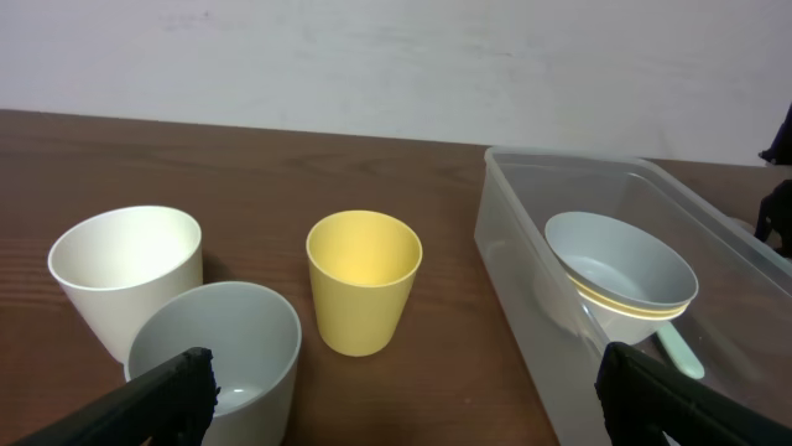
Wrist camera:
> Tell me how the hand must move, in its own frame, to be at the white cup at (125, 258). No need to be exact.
left: 18 cm, then down: 7 cm, then forward: 16 cm
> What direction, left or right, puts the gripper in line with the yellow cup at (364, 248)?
left
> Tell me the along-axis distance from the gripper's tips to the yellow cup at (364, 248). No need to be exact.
approx. 19 cm
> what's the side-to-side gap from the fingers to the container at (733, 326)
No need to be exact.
right: 26 cm
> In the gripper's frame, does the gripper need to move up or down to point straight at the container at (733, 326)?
down
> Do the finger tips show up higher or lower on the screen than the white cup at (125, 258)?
lower
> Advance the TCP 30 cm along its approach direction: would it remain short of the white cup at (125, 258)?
no
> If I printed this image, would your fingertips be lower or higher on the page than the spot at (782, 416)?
higher
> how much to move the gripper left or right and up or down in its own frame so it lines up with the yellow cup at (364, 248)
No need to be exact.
left: 3 cm, then down: 8 cm
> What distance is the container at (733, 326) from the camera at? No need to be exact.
approx. 31 cm
